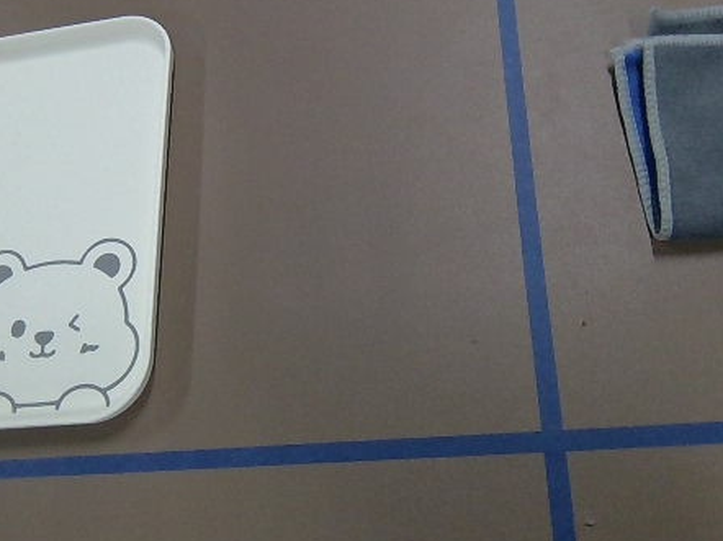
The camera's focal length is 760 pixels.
Distance, the spot at pixel x=272, y=447 to the spot at pixel x=244, y=368 (inches)?
=> Just about 2 inches.
What's the distance between the spot at pixel x=77, y=394 and the spot at pixel x=17, y=213 (inches)?
=> Looks like 5 inches.
What's the straight distance from the spot at pixel x=13, y=448 over to the spot at pixel x=324, y=321 (inches)?
=> Straight line: 7 inches.
Range to the spot at pixel x=95, y=380 (inches)?
=> Its depth is about 16 inches.
Depth estimate for the spot at pixel x=13, y=448, please. Use inches.
=> Looks like 16 inches.
What depth would a depth sensor at the camera report for the spot at pixel x=77, y=394 (inches)?
=> About 16 inches.
Is the spot at pixel x=272, y=447 nearer than 36 inches to the camera or not? (Y/N)
=> Y
